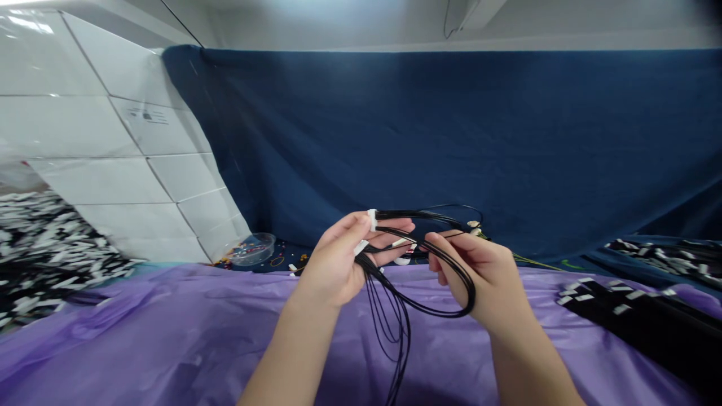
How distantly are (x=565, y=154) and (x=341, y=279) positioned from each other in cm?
63.9

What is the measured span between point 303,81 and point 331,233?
0.46m

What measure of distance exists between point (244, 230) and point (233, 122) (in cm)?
46.3

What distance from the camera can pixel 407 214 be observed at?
0.611 ft

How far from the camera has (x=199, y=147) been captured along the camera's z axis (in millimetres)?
459

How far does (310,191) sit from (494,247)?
47.4cm

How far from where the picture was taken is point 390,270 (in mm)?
462

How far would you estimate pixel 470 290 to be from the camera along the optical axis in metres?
0.14

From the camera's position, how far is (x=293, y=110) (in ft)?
1.38

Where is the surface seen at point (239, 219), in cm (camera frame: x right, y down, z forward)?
(-44.6, 8.5, 61.6)

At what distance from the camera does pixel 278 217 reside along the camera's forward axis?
565 millimetres

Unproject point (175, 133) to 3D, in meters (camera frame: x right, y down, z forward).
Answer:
(-0.434, -0.203, 0.397)

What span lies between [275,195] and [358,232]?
449 mm

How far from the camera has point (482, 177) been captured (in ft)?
1.59

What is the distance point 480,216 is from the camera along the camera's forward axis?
540 mm

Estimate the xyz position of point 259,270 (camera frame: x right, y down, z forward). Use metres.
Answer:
(-0.295, 0.250, 0.484)

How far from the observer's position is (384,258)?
191 millimetres

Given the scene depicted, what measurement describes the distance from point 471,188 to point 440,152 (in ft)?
0.55
